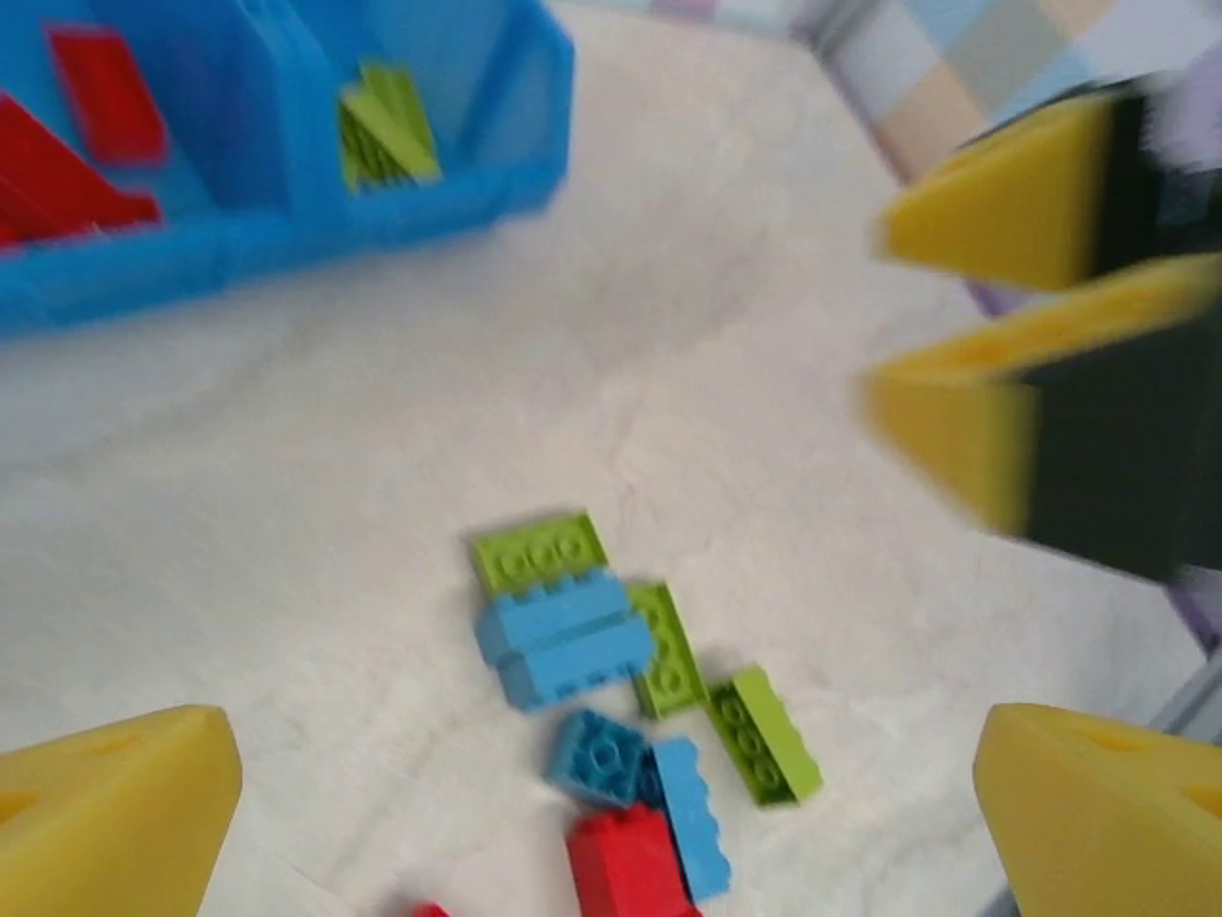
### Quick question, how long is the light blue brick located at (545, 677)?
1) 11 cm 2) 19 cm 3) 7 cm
3

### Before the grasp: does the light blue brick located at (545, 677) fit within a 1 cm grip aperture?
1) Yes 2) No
2

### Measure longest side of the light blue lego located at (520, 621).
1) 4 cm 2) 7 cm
2

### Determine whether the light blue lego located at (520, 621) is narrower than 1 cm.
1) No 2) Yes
1

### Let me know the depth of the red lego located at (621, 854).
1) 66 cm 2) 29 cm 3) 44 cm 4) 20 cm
2

